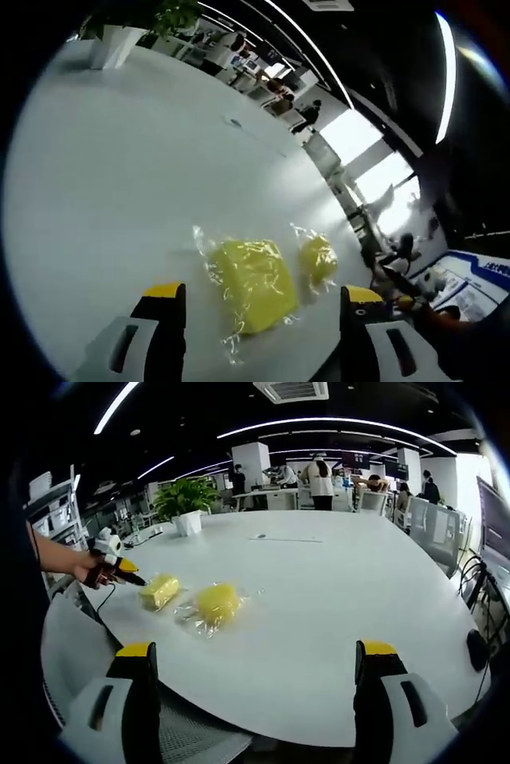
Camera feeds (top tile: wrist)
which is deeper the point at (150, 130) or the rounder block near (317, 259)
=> the rounder block near (317, 259)
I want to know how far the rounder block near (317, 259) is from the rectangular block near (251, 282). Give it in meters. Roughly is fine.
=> 0.17 m
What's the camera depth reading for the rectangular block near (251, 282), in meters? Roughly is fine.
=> 0.14 m
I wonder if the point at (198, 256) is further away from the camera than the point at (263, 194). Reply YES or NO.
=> NO
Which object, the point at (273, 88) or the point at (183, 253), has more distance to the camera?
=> the point at (273, 88)
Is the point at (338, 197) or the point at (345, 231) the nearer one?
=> the point at (345, 231)
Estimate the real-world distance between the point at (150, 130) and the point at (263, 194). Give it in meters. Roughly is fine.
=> 0.23 m
